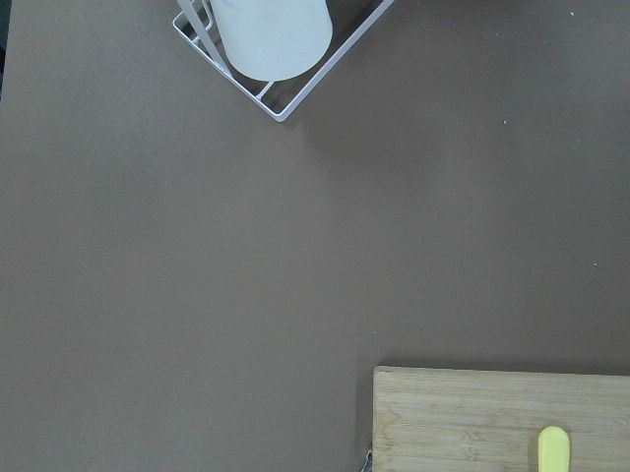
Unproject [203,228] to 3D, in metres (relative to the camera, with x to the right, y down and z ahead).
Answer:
(-0.095, -0.009, 0.388)

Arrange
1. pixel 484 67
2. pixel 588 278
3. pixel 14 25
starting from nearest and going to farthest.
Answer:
pixel 588 278, pixel 484 67, pixel 14 25

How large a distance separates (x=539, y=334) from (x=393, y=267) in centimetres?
12.4

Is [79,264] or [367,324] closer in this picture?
[367,324]

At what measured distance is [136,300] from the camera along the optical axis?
1.268 feet

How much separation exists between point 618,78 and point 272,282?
1.082 feet

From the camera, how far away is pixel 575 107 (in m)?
0.373

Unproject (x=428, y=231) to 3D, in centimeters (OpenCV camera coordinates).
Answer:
(9.2, -0.6, 37.2)

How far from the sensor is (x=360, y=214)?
378 millimetres

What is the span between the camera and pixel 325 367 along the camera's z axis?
1.207 feet

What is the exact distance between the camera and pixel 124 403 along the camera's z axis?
1.240ft

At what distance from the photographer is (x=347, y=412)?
0.362m

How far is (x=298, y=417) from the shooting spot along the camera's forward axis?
36.5 cm

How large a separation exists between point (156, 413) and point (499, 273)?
30.0 centimetres

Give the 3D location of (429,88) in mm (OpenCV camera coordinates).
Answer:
(96, -126, 384)

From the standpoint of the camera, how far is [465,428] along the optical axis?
34.2cm

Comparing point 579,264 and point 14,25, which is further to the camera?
point 14,25

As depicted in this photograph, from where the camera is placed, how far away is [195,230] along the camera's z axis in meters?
0.389

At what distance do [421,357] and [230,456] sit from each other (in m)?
0.172

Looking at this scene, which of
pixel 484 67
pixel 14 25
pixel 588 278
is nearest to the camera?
pixel 588 278

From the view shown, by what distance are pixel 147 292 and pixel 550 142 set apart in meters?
0.356

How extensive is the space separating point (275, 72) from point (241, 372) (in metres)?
0.232
